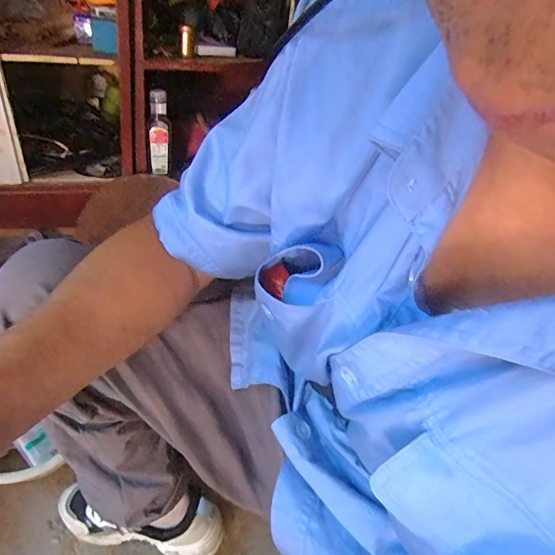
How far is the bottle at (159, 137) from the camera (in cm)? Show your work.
Edge pixels: (159, 88), (159, 175)
True span ≈ 21.9 cm
Apparent span = 175 - 88 = 87 px
Focal length ≈ 410 px
Distance = focal length × true span / apparent span = 410 × 21.9 / 87 = 103.2 cm
